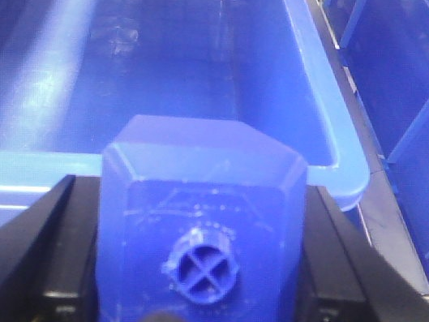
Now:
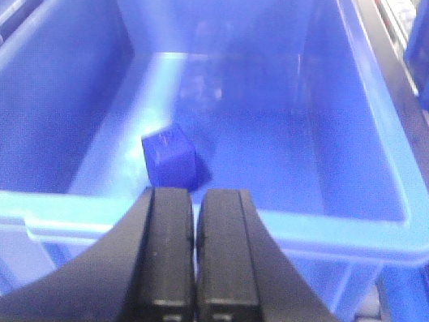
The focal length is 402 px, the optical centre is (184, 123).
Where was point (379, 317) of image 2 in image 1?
hidden
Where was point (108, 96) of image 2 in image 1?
[2, 34]
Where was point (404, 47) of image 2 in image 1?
out of view
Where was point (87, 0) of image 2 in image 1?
out of view
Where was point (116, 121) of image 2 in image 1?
[12, 64]
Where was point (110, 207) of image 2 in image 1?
out of view
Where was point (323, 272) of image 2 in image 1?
hidden
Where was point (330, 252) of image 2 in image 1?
hidden
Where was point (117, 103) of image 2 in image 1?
[13, 43]
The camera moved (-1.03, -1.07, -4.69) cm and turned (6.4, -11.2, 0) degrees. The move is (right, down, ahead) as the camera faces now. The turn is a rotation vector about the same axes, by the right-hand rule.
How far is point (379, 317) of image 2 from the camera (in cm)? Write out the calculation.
Same point in image 1: hidden, so can't triangulate
Depth ≈ 36.1 cm
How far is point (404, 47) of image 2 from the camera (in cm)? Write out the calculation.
Same point in image 1: out of view, so can't triangulate
Depth ≈ 63.6 cm
